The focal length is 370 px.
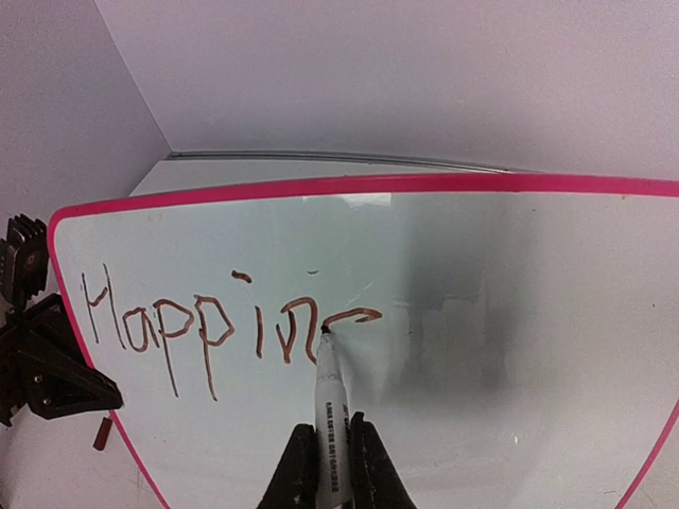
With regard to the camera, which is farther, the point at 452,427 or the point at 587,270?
the point at 452,427

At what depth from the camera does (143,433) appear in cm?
21.0

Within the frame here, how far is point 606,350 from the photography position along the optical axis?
0.392 ft

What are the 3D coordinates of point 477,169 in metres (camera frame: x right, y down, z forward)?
(0.228, -0.136, 0.530)

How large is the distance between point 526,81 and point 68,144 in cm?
76.2

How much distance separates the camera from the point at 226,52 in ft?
1.736

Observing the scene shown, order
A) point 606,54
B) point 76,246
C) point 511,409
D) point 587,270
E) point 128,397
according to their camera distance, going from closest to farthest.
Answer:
point 587,270 → point 511,409 → point 76,246 → point 128,397 → point 606,54

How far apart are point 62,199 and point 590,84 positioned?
86.6 centimetres

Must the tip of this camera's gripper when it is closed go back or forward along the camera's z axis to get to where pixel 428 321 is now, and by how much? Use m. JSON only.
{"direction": "forward", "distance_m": 0.040}

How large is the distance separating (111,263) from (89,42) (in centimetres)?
65.7

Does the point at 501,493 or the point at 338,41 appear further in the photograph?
the point at 338,41

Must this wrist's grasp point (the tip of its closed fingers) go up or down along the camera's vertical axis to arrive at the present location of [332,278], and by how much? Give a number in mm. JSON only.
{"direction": "up", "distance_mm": 43}

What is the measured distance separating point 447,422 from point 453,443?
15 mm

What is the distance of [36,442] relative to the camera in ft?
1.134

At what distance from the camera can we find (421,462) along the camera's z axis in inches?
6.29

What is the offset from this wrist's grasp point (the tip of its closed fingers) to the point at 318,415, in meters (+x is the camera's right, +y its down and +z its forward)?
(-0.006, -0.007, 0.001)

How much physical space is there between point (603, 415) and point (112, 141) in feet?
2.734

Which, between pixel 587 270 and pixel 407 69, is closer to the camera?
pixel 587 270

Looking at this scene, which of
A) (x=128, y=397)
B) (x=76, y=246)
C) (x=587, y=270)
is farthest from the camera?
(x=128, y=397)

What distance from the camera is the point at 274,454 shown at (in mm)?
182

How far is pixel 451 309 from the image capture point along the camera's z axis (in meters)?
0.130

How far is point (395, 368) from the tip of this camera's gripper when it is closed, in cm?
5.6

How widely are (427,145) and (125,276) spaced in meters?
0.494

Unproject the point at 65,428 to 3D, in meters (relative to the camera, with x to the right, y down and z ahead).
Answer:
(-0.351, 0.228, 0.356)

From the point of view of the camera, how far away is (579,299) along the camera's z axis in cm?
11.7

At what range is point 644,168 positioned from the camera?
39.1 cm

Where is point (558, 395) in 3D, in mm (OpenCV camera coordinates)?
(99, 61, 131)
